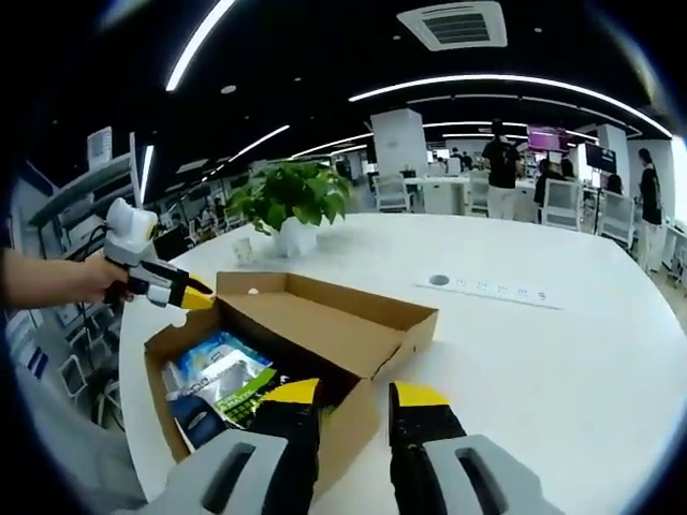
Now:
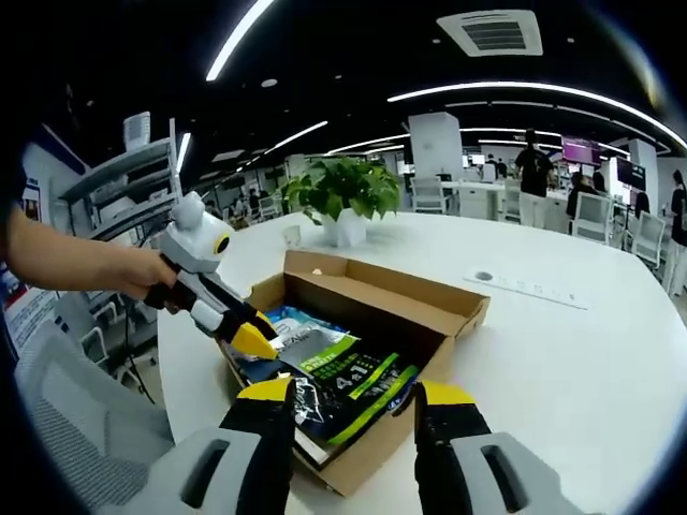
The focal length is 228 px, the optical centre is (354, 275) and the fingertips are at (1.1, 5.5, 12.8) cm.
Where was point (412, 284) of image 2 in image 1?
[353, 299]
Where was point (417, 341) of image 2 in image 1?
[333, 379]
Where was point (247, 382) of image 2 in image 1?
[174, 420]
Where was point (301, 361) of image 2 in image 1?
[218, 399]
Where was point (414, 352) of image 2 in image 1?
[334, 388]
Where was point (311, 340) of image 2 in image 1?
[233, 373]
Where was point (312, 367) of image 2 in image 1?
[226, 407]
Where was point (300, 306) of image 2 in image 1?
[233, 331]
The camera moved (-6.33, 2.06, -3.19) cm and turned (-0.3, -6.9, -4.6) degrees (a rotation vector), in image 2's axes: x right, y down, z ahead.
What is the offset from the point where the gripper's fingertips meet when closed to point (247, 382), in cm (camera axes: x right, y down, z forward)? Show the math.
Match in image 1: (174, 420)
Lens distortion: too large to triangulate
Estimated depth ~ 19.3 cm
Right of the camera ~ -10.7 cm
Down from the camera ~ 10.8 cm
Offset = (right, down, depth) - fingertips = (-10.7, 10.8, 19.3) - (1.1, 5.5, 12.8) = (-11.8, 5.3, 6.5) cm
Would closing now pinch that exact spot? no
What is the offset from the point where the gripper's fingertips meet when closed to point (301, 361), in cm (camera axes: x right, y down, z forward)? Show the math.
Match in image 1: (218, 399)
Lens distortion: too large to triangulate
Estimated depth ~ 21.1 cm
Right of the camera ~ -5.3 cm
Down from the camera ~ 8.5 cm
Offset = (right, down, depth) - fingertips = (-5.3, 8.5, 21.1) - (1.1, 5.5, 12.8) = (-6.4, 3.0, 8.3) cm
Would closing now pinch that exact spot? no
